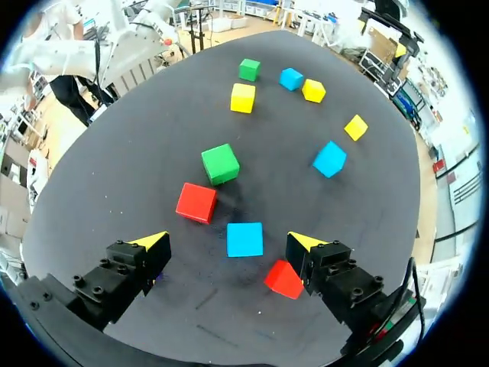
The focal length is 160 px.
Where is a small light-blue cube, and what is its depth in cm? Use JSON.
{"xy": [291, 78], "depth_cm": 23.0}
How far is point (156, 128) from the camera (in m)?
0.203
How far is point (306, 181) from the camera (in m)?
0.189
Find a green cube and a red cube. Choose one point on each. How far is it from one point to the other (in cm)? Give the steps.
Green cube: pixel (221, 164), depth ≈ 15.7 cm
Red cube: pixel (197, 200), depth ≈ 14.2 cm
Gap across the image ≈ 3.9 cm
Depth gap = 15.7 − 14.2 = 1.5 cm
Distance = √(gap across the image² + depth gap²) = √(3.9² + 1.5²) = 4.2 cm
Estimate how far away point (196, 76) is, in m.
0.250
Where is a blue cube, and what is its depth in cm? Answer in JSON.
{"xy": [245, 236], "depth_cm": 13.3}
